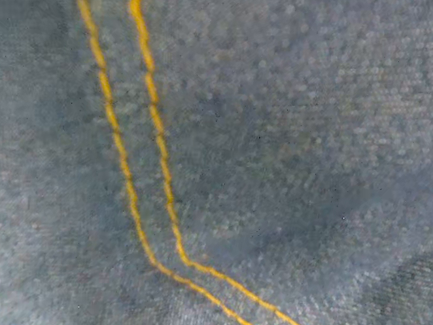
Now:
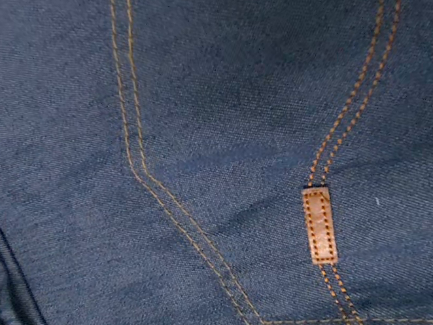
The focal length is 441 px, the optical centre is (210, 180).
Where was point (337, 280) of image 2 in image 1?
moved
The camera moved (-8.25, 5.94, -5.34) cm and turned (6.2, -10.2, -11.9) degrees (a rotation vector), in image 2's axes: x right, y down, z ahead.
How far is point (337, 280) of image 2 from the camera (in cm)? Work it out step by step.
Match in image 1: it moved, so can't triangulate
Depth ≈ 17.0 cm
